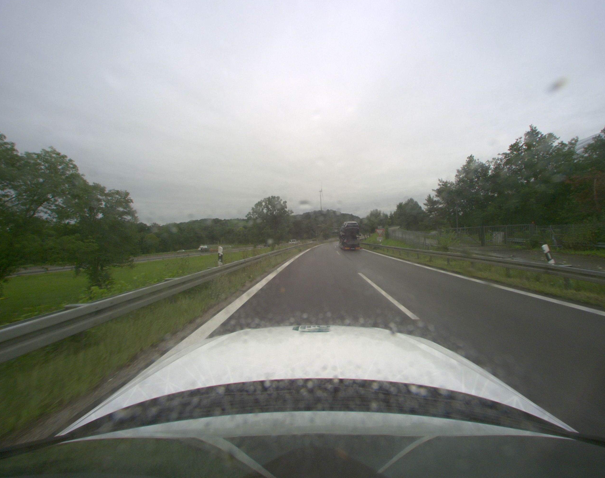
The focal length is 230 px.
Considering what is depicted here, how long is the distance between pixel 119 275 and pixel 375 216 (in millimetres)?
50143

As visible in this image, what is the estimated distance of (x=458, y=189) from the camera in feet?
116

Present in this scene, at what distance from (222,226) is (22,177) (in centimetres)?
2286

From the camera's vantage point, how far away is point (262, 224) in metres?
51.1

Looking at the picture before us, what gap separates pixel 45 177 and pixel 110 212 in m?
11.6

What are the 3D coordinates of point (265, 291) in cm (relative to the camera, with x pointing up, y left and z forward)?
(-152, 108, 691)

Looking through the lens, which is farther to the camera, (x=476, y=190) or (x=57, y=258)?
(x=476, y=190)

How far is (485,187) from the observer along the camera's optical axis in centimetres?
3276

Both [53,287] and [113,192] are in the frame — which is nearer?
[113,192]

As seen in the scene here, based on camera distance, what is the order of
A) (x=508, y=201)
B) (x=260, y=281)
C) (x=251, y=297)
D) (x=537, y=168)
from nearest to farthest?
1. (x=251, y=297)
2. (x=260, y=281)
3. (x=537, y=168)
4. (x=508, y=201)

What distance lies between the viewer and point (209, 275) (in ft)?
21.3

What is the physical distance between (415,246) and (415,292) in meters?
21.6

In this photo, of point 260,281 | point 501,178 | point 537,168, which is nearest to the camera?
point 260,281

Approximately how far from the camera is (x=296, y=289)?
23.4 ft

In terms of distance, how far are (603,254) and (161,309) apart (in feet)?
73.0

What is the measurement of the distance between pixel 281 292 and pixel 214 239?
8.74 feet

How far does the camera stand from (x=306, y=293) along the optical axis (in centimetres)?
655

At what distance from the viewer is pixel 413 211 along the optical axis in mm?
64673

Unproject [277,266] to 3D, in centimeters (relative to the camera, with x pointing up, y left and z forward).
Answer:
(-154, 143, 1312)

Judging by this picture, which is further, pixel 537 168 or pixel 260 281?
pixel 537 168

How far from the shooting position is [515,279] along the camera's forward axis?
25.8 ft

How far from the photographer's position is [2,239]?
19794 mm

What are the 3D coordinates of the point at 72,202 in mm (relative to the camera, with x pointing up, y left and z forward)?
(3458, 22252, 23007)
